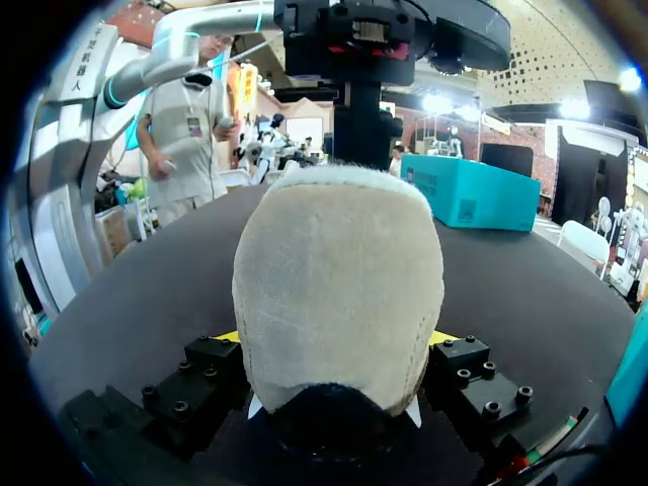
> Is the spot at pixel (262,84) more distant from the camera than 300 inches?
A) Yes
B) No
B
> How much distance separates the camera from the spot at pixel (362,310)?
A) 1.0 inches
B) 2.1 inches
B
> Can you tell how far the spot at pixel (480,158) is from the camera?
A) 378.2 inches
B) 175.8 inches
B
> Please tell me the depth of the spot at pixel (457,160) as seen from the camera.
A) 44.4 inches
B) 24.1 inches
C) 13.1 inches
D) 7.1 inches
C
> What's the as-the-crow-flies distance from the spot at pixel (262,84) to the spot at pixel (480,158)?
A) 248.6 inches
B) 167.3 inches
A
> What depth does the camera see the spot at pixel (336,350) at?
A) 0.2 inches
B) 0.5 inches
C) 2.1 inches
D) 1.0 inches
C
